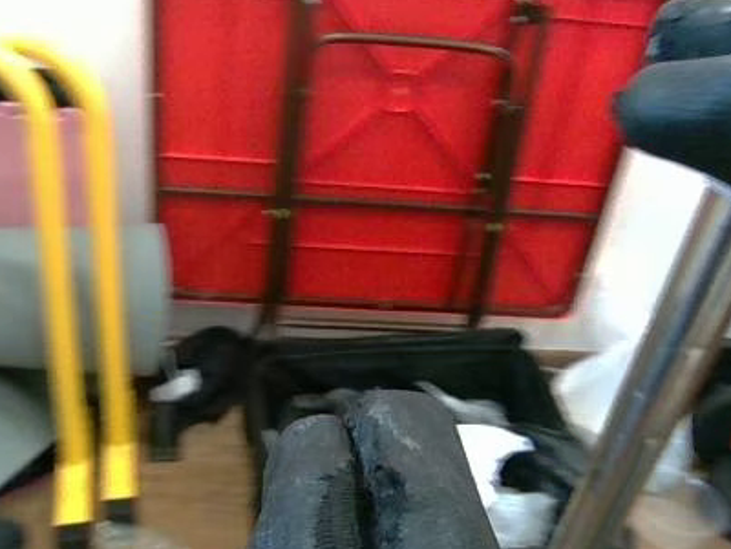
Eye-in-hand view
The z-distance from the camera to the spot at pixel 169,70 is 1123 mm.
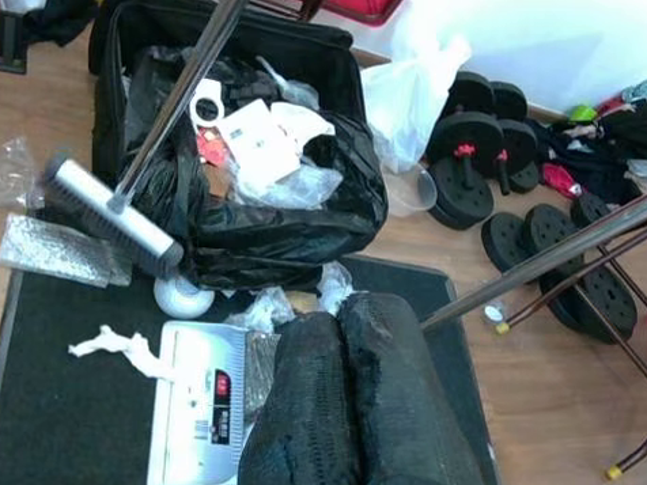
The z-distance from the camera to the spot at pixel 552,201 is 1642 mm.
